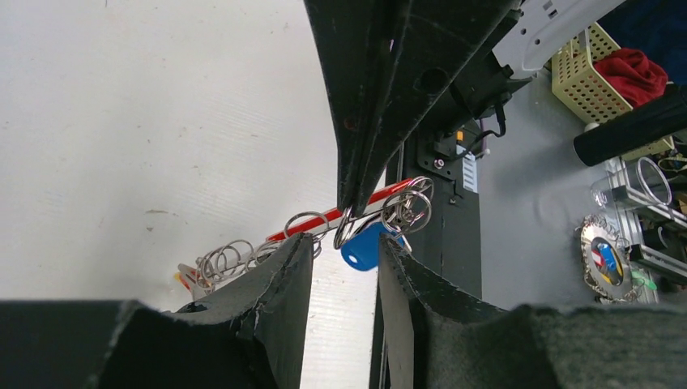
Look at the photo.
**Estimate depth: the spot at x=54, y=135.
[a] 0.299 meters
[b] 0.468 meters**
[a]

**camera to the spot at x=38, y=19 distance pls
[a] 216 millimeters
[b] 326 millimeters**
[b]

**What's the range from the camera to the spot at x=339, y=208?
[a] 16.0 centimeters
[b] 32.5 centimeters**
[a]

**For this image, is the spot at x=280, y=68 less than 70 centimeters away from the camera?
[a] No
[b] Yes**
[b]

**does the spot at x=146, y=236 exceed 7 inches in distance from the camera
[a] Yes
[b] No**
[a]

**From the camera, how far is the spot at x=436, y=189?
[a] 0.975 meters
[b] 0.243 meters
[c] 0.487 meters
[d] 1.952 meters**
[c]

